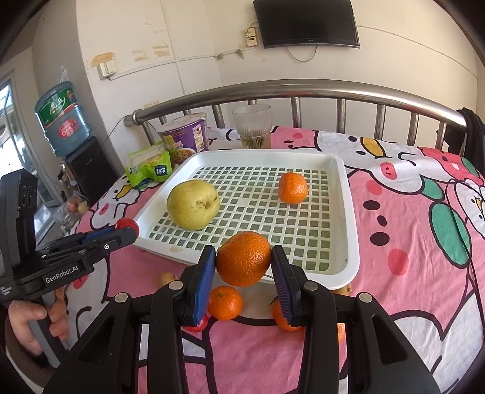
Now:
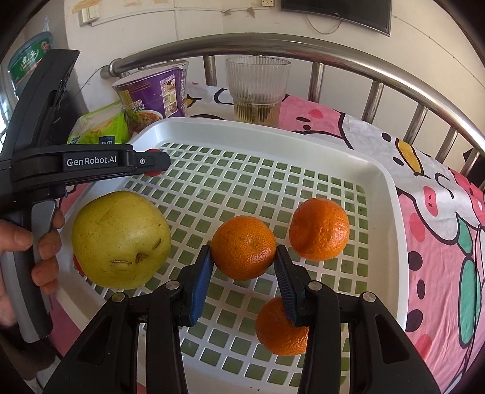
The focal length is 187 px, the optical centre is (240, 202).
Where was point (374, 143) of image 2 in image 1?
[341, 145]
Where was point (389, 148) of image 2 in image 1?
[353, 146]
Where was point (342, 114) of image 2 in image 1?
[317, 131]
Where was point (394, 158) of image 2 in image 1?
[357, 151]
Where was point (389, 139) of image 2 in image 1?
[354, 140]
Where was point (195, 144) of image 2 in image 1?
[221, 166]
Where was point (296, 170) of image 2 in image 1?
[282, 170]
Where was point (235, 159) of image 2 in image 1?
[247, 170]
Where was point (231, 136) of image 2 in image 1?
[242, 158]
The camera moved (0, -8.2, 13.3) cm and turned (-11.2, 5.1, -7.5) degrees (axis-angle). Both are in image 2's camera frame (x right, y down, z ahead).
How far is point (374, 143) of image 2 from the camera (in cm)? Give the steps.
In image 1: (341, 145)
Lens distortion: too large to triangulate
Depth by eye ≈ 25.4 cm
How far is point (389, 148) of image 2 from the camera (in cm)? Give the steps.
In image 1: (353, 146)
Lens distortion: too large to triangulate
Depth by eye ≈ 24.9 cm
